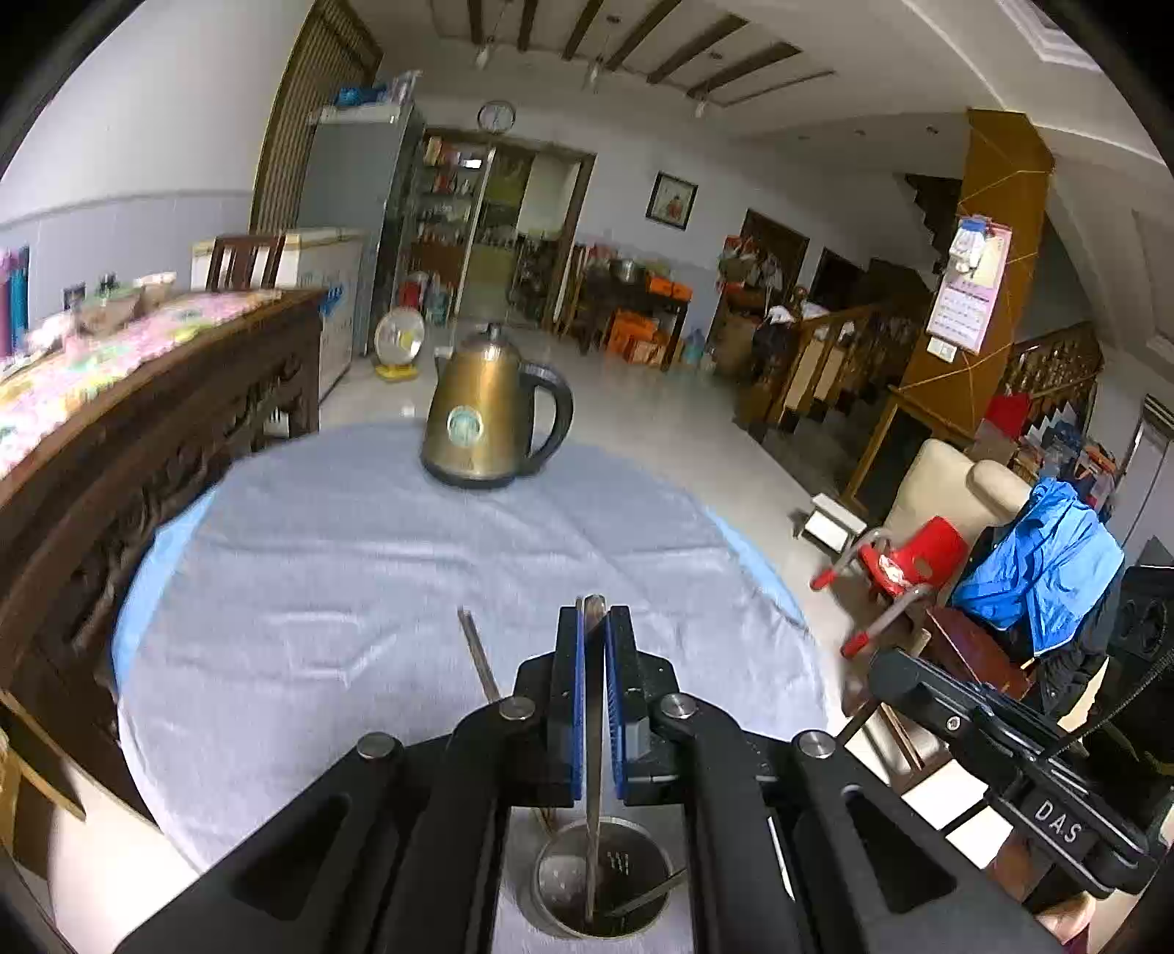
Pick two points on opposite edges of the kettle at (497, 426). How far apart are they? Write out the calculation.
Real size ≈ 21.2 cm
Edge pixels: (488, 486), (511, 343)
Apparent size = sqrt((511 - 488)^2 + (486 - 343)^2) = 145 px
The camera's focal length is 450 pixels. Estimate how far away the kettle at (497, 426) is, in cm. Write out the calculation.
Depth = focal length * real size / apparent size = 450 * 21.2 / 145 = 65.8 cm
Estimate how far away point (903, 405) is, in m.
1.903
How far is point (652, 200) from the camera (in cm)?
404.7
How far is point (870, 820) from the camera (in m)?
0.045
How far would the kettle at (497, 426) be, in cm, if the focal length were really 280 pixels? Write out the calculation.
Depth = focal length * real size / apparent size = 280 * 21.2 / 145 = 40.9 cm
